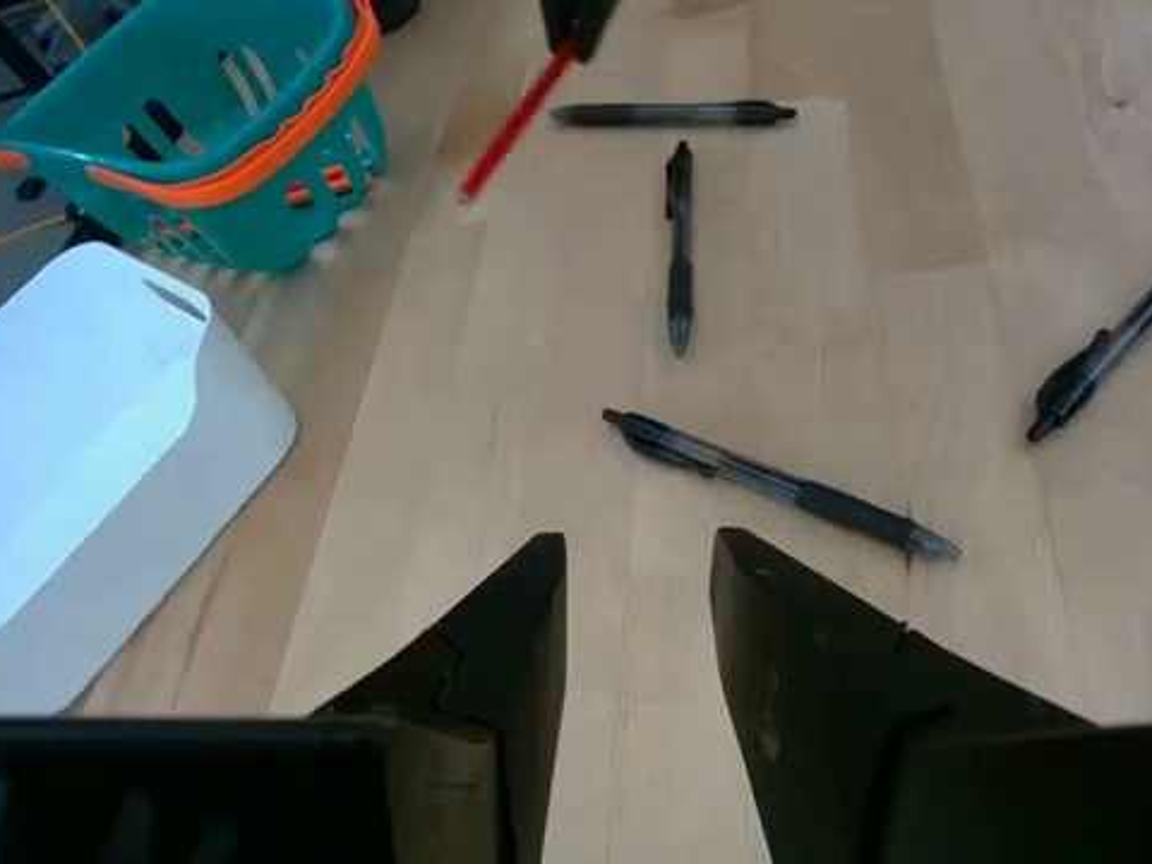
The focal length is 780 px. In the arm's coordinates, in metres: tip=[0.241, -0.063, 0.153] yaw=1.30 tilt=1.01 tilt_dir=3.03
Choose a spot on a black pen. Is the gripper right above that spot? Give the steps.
Black pen: at (680, 166)
Where the gripper would land: (720, 815)
Offset right in the picture: about 0.019 m (measured in the arm's xy plane; from this camera angle, the point appears left of the landing spot)
Offset up in the picture: about 0.300 m
Picture right, in the arm's axes = (cos(yaw), sin(yaw)) = (cos(1.30), sin(1.30)) = (0.267, 0.964)
Picture up, in the arm's axes = (-sin(yaw), cos(yaw)) = (-0.964, 0.267)
Move = offset right * picture right + offset up * picture up = 0.019 * (0.267, 0.964) + 0.300 * (-0.964, 0.267) = (-0.284, 0.098) m
New position = tip + move = (0.241, -0.063) + (-0.284, 0.098) = (-0.043, 0.035) m
Distance to move = sqrt((-0.284)^2 + 0.098^2) = 0.300 m
Lined up (within 0.02 m)? 0.300 >= 0.02, so no
